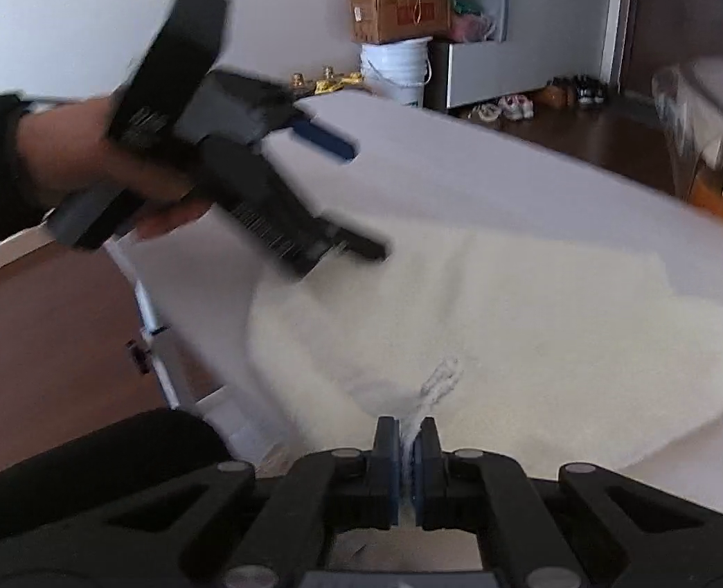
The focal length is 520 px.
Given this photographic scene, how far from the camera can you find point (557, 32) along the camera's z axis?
8.348 feet

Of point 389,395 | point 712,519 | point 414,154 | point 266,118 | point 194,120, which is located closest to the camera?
point 712,519

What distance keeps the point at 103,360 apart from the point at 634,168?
2224 millimetres

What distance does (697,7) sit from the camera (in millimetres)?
2393

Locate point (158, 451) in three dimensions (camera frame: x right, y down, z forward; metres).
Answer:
(-0.179, 0.136, 0.412)

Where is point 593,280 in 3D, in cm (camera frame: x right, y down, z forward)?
(13.7, -0.9, 28.4)

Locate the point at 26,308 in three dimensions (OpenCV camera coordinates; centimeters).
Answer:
(-111.2, 3.8, 144.5)

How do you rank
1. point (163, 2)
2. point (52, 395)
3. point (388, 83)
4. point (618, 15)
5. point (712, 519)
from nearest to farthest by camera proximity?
point (712, 519) → point (52, 395) → point (163, 2) → point (388, 83) → point (618, 15)

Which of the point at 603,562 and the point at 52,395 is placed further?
the point at 52,395

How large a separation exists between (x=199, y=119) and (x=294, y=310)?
113 mm

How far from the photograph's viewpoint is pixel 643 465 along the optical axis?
6.94 inches

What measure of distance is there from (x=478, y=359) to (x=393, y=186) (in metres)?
0.228

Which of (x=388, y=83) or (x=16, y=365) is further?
(x=388, y=83)

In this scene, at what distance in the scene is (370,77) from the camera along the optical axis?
2.120 metres

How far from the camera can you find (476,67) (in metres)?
2.286

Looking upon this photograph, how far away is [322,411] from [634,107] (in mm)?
3445

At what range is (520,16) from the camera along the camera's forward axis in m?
2.290

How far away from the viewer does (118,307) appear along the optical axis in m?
1.419

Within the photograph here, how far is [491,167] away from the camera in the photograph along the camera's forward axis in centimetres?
44.9

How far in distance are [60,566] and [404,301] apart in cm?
23.5

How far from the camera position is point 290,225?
251mm

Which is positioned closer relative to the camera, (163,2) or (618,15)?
(163,2)

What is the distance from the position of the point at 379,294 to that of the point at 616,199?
0.828ft
